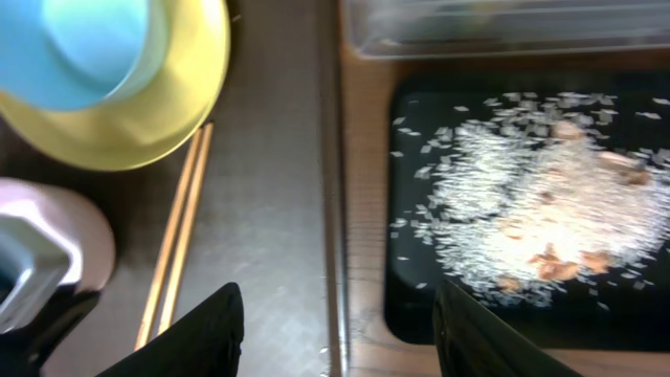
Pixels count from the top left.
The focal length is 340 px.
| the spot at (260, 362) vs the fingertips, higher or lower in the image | lower |
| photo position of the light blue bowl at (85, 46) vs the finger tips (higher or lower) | higher |
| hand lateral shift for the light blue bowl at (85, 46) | left: 18.9 cm |
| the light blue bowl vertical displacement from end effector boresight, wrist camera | up: 6.2 cm |
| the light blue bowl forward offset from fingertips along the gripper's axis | 20.4 cm |
